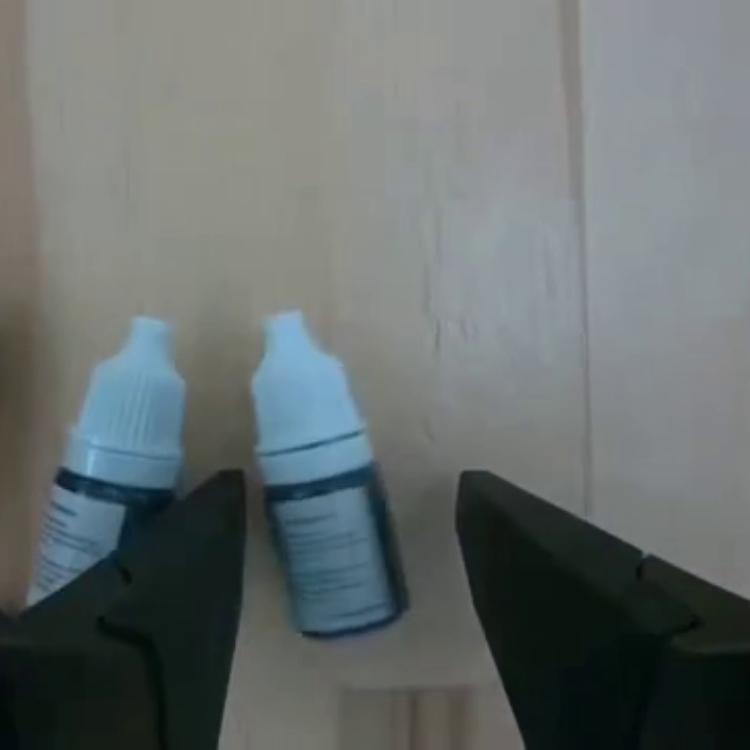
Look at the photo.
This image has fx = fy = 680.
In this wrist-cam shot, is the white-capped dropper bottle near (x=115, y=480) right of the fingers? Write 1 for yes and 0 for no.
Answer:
0
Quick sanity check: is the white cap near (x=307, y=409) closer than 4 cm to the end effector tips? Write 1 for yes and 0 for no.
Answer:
1
